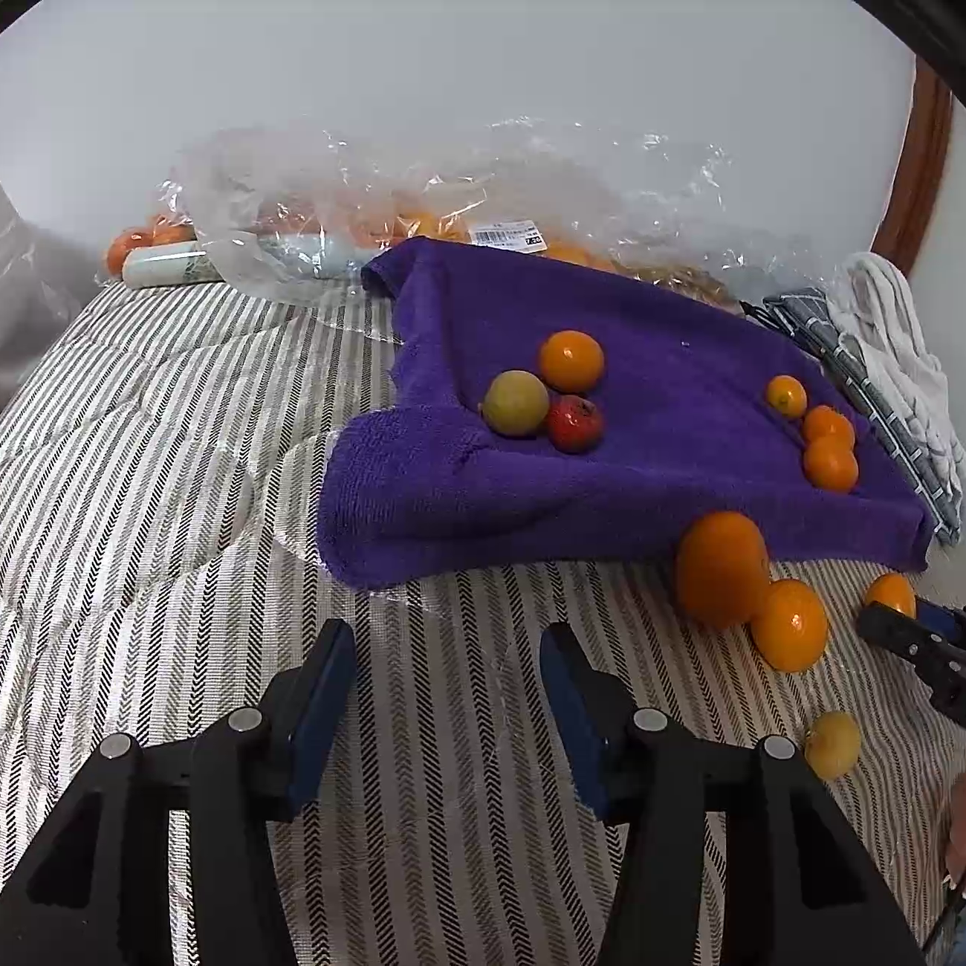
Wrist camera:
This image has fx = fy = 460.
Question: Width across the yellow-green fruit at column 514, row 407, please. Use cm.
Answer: Just about 2.4 centimeters.

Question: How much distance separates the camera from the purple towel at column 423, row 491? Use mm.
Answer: Roughly 117 millimeters.

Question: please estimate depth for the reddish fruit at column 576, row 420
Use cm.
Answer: 17.0 centimeters or so.

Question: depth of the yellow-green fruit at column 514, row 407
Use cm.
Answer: The camera is 16.8 centimeters from the yellow-green fruit at column 514, row 407.

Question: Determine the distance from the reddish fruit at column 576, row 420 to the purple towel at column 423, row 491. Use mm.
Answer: Approximately 82 millimeters.

